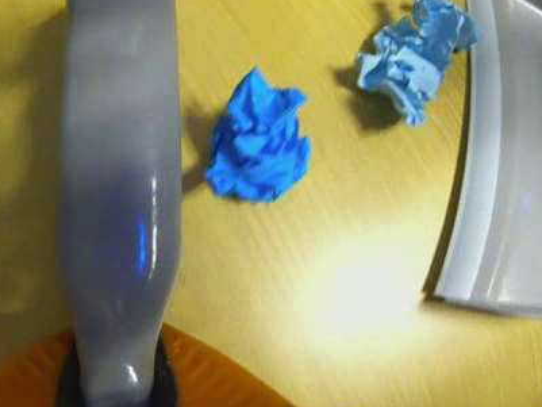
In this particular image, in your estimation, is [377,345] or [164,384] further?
[377,345]

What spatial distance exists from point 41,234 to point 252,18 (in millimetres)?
133

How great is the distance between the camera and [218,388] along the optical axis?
4.23 inches

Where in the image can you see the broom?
(120,141)

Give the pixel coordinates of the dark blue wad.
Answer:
(258, 137)

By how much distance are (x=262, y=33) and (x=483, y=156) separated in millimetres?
122

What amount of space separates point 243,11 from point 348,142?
7.6 centimetres

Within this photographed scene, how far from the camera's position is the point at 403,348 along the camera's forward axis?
18.0 cm

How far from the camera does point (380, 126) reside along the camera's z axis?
182 millimetres

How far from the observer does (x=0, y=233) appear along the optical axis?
13.9 centimetres

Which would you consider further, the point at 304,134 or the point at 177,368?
the point at 304,134

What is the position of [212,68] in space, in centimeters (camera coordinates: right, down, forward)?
(-2.2, -6.1, 16.4)

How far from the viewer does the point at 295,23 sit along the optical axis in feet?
0.570

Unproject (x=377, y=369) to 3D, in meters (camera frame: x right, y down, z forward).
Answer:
(0.053, 0.083, 0.177)

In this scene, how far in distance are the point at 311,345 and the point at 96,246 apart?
10.5 centimetres

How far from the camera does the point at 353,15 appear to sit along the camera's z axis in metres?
0.183

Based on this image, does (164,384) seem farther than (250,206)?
No

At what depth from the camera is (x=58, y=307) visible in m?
0.144

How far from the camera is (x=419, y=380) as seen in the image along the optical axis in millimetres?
182
